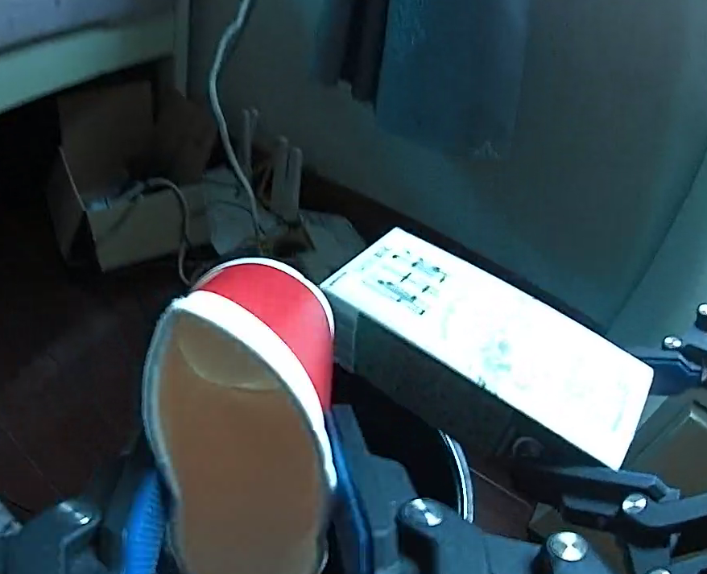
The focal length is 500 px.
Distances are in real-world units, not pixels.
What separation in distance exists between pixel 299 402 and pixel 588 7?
27.59 inches

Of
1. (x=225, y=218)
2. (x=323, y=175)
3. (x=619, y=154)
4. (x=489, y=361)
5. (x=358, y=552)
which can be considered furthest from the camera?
(x=323, y=175)

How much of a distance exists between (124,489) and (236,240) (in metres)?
0.749

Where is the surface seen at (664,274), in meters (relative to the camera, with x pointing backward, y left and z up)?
(-0.642, -0.478, 0.021)

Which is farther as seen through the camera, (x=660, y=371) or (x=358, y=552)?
(x=660, y=371)

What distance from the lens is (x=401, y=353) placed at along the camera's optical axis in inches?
7.04

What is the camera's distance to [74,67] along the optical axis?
2.164 feet

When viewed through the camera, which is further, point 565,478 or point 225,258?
point 225,258

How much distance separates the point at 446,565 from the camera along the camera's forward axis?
6.6 centimetres

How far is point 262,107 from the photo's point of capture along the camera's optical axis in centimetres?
89.2

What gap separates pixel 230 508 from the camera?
9.2 centimetres

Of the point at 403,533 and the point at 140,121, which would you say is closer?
the point at 403,533

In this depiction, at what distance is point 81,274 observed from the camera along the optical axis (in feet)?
2.333

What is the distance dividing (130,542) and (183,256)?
2.416 ft

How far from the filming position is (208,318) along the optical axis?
0.081 m

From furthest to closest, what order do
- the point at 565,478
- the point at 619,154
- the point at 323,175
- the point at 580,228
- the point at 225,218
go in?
the point at 323,175
the point at 225,218
the point at 580,228
the point at 619,154
the point at 565,478

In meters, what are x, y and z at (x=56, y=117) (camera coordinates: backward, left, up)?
(-0.770, 0.544, 0.331)

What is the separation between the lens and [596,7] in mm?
539

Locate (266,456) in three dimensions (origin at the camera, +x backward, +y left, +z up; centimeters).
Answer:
(-8.8, 1.6, -3.2)

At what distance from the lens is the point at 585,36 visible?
0.570 m

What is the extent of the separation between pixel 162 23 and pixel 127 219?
1.326 feet

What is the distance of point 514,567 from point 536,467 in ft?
0.285

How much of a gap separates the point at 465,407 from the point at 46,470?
1.725ft
